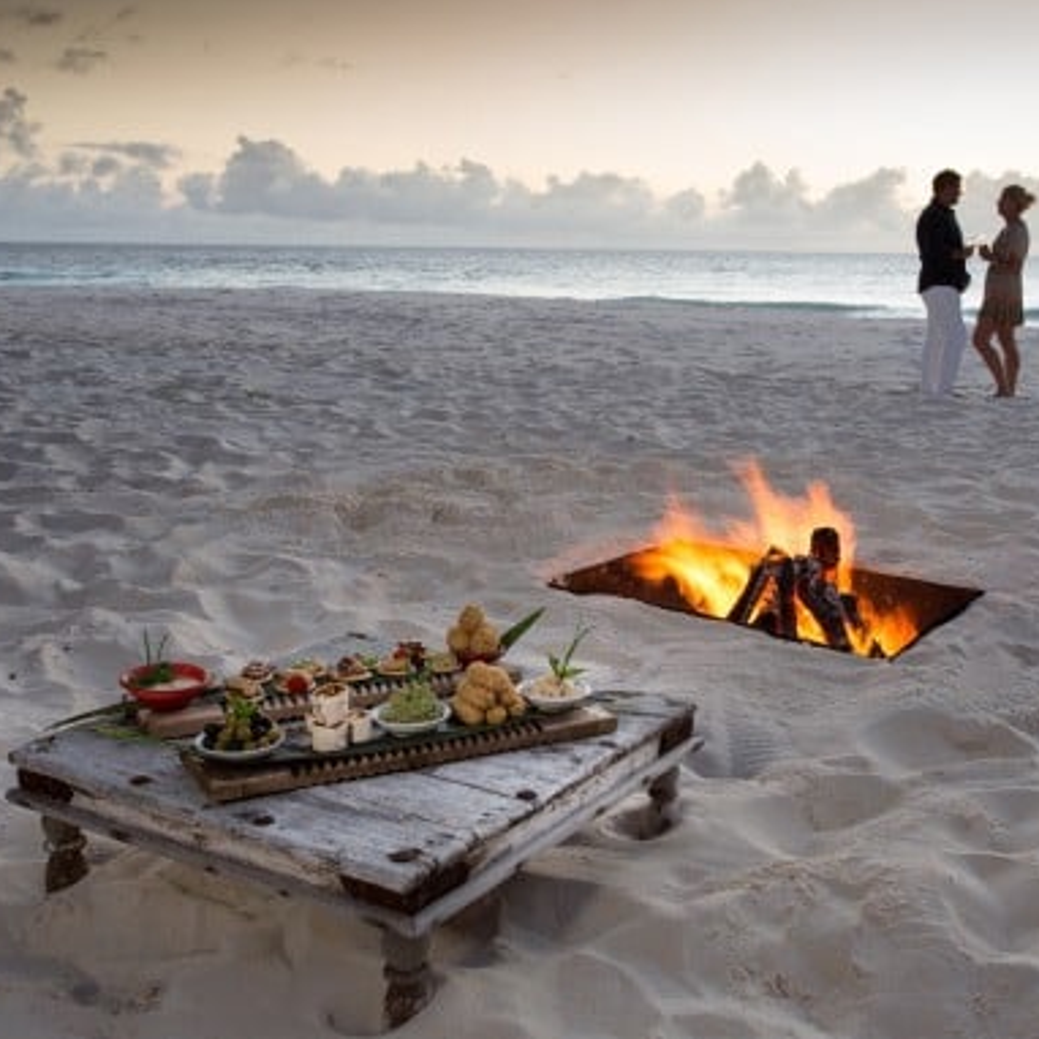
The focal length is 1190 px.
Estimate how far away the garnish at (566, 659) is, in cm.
313.1
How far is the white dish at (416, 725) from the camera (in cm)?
281.4
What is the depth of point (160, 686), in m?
2.988
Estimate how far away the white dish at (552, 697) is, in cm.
300.4
